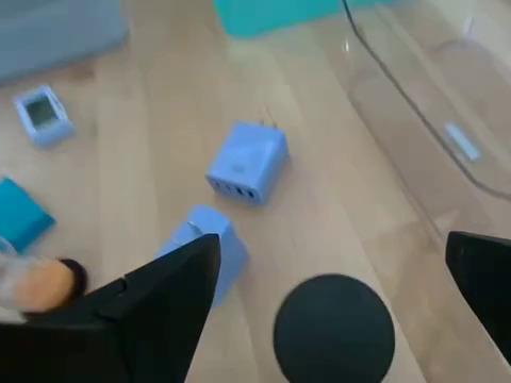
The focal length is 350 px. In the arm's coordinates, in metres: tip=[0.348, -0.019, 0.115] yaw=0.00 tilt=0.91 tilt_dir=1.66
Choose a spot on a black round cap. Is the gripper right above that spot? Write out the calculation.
Black round cap: at (333, 328)
Where the gripper would land: (340, 280)
Offset right in the picture ≈ -0.003 m
Offset up in the picture ≈ -0.018 m
Picture right, in the arm's axes = (cos(yaw), sin(yaw)) = (cos(0.00), sin(0.00)) = (1.000, 0.000)
Picture up, in the arm's axes = (-sin(yaw), cos(yaw)) = (0.000, 1.000)
Move = offset right × picture right + offset up × picture up = -0.003 × (1.000, 0.000) + (-0.018) × (0.000, 1.000) = (-0.003, -0.018) m
Goal = tip + move = (0.348, -0.019) + (-0.003, -0.018) = (0.345, -0.037) m
Length of the move = √((-0.003)² + (-0.018)²) = 0.018 m
Lined up (within 0.02 m)? 0.018 < 0.02, so yes
